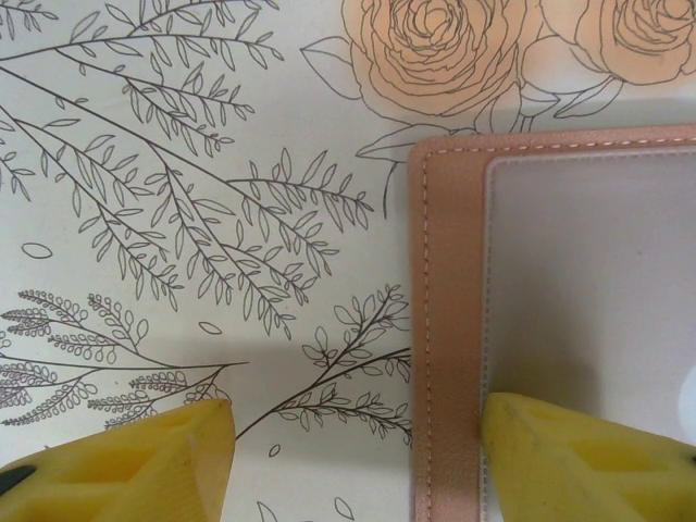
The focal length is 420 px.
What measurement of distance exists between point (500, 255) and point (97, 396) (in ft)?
0.340

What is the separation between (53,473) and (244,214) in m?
0.057

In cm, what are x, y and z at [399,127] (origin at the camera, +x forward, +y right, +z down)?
(9.0, 1.0, -2.8)

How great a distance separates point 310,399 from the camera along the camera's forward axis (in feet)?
0.329

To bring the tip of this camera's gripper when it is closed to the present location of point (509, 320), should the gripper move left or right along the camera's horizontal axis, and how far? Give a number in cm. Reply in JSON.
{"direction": "right", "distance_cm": 3.2}

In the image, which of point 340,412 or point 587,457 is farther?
point 340,412

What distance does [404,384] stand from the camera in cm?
9.7

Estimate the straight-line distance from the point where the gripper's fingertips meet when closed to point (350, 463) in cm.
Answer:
1.6

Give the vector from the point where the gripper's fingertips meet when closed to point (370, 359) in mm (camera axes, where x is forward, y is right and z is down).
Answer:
(3, 2, -12)

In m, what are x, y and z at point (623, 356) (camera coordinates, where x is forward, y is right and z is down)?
(0.090, 0.058, 0.020)

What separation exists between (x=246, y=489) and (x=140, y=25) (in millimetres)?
112

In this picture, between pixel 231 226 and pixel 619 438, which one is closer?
pixel 619 438

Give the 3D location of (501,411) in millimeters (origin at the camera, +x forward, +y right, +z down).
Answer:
(84, 30, 30)

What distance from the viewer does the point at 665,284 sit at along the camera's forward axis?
87mm

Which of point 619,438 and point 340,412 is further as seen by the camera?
point 340,412

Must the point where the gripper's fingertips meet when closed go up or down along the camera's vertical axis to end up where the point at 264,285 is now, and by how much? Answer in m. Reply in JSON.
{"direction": "up", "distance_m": 0.029}

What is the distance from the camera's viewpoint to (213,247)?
3.85 inches

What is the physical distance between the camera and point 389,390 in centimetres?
9.8

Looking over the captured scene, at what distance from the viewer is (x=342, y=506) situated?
0.339ft

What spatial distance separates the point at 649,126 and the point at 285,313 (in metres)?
0.085

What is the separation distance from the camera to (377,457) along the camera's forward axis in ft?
0.329

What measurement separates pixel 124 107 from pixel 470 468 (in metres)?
0.114

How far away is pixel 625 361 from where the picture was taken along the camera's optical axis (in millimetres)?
90

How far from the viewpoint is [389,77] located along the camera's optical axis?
88 mm

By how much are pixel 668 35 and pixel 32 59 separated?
0.445 ft
